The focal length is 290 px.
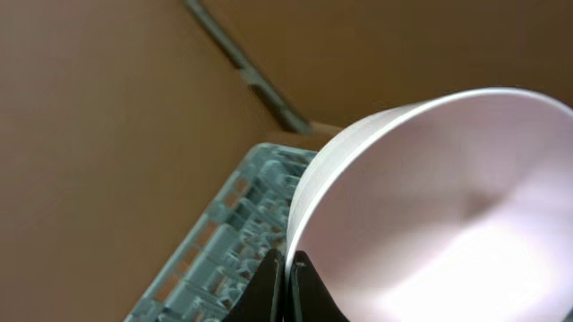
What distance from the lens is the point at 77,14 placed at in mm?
486

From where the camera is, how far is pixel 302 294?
0.065 meters

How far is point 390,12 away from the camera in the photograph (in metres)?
0.305

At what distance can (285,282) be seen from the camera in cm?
8.1

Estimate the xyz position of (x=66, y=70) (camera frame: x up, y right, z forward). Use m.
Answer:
(0.157, -0.376, 0.490)

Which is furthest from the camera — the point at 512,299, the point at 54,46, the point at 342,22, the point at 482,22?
the point at 54,46

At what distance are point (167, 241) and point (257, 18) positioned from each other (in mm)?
505

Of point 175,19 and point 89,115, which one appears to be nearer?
point 89,115

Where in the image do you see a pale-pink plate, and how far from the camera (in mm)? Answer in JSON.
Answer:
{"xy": [448, 206], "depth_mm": 129}

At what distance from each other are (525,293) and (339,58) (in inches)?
14.64

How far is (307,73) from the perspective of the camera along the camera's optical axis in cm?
51.7

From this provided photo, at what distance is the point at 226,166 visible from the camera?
71.6cm

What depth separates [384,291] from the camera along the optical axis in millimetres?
136

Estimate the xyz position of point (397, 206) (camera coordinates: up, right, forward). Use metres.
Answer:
(-0.020, 0.050, 0.131)

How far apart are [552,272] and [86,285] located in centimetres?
70.6

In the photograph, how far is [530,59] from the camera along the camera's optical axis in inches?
9.91

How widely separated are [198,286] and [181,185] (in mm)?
242

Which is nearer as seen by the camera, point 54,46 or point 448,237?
point 448,237
